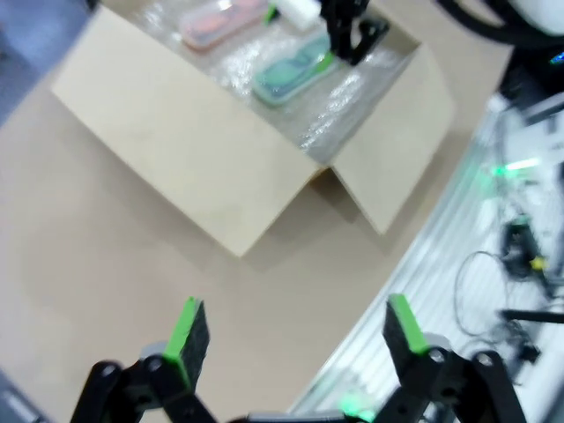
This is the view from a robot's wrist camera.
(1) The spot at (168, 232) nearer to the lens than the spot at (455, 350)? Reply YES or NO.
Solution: YES
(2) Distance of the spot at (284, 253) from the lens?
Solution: About 15.8 inches
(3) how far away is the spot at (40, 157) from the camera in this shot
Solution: About 13.7 inches
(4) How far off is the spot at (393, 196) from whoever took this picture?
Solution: About 14.5 inches
